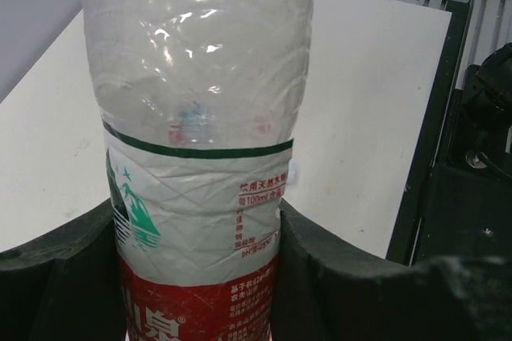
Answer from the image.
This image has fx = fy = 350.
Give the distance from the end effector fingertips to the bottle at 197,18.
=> It's 8.5 centimetres.
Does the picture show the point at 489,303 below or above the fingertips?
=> In the picture, the point at 489,303 is below the fingertips.
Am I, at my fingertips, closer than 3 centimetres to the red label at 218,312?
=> Nope.
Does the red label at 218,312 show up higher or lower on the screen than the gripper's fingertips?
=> The red label at 218,312 is lower in the photo.
